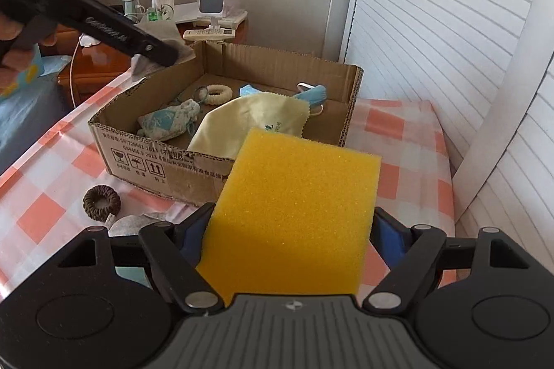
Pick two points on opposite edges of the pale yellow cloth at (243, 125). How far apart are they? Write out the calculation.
True span ≈ 13.4 cm
Edge pixels: (190, 143), (308, 104)
Span in pixels = √((308 − 190)² + (143 − 104)²) = 124 px
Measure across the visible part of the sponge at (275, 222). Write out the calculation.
True span ≈ 5.9 cm
Edge pixels: (214, 209), (367, 243)
Span in pixels = √((367 − 214)² + (243 − 209)²) = 157 px
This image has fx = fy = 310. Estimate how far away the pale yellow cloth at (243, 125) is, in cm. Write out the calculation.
Distance from the camera = focal length × true span ÷ span in pixels = 310 × 13.4 ÷ 124 = 33.5 cm
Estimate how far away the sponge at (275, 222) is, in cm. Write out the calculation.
Distance from the camera = focal length × true span ÷ span in pixels = 310 × 5.9 ÷ 157 = 11.6 cm
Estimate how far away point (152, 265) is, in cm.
7.0
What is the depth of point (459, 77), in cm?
42.8
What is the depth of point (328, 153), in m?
0.129
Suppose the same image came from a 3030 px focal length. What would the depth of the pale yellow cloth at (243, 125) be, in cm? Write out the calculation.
Distance from the camera = focal length × true span ÷ span in pixels = 3030 × 13.4 ÷ 124 = 327.4 cm
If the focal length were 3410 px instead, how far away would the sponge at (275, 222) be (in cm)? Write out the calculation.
Distance from the camera = focal length × true span ÷ span in pixels = 3410 × 5.9 ÷ 157 = 128.1 cm
